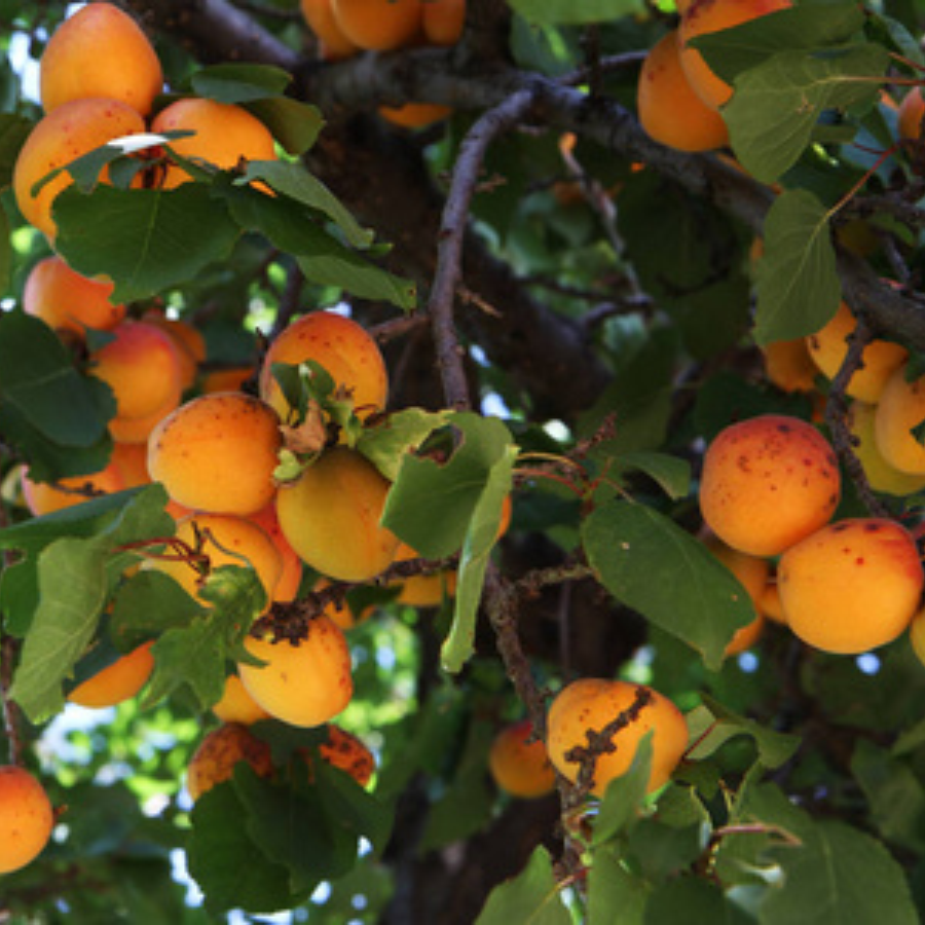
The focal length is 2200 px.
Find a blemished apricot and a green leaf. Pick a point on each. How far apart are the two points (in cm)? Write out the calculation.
Blemished apricot: pixel (66, 149), depth ≈ 66.0 cm
Green leaf: pixel (667, 578), depth ≈ 65.4 cm
Gap in the image plane ≈ 22.1 cm
Depth gap = 66.0 − 65.4 = 0.6 cm
Distance = √(gap in the image plane² + depth gap²) = √(22.1² + 0.6²) = 22.1 cm
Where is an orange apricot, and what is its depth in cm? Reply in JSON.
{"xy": [852, 584], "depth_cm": 67.4}
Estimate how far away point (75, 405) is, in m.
0.80
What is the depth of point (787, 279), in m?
0.73
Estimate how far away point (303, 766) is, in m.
0.80
